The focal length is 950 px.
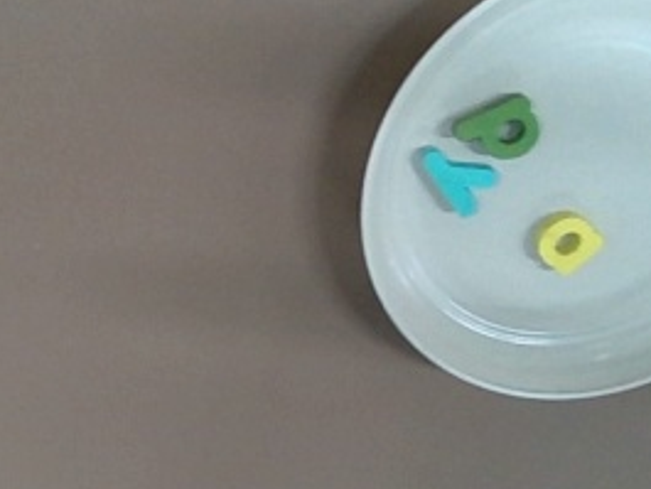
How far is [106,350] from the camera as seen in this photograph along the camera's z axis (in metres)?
0.438

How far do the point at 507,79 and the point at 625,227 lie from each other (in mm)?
92

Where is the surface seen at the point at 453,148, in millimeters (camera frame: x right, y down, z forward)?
(52, -40, 417)

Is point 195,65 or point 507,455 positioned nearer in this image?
point 195,65

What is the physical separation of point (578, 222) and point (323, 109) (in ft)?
0.402

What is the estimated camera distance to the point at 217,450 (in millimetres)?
470

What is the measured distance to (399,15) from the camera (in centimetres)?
39.5

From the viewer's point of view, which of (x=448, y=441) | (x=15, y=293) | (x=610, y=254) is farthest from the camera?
(x=448, y=441)

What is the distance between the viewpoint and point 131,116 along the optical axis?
15.55 inches

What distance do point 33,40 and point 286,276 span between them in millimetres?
151

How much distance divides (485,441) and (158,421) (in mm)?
164

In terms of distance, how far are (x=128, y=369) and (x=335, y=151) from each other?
0.465ft

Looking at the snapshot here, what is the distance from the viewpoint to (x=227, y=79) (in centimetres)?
39.5

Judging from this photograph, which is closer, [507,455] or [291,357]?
[291,357]

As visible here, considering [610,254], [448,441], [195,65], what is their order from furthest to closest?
[448,441] → [610,254] → [195,65]

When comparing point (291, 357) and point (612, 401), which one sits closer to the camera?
point (291, 357)

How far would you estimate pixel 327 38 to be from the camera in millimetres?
394

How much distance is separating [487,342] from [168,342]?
5.81 inches

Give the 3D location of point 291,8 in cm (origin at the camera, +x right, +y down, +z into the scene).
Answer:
(-1.5, -9.4, 38.8)

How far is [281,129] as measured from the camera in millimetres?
407

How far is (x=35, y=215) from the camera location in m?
0.406

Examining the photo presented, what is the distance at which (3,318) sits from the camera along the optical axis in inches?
16.67

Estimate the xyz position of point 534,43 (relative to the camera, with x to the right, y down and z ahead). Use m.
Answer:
(0.082, -0.080, 0.403)
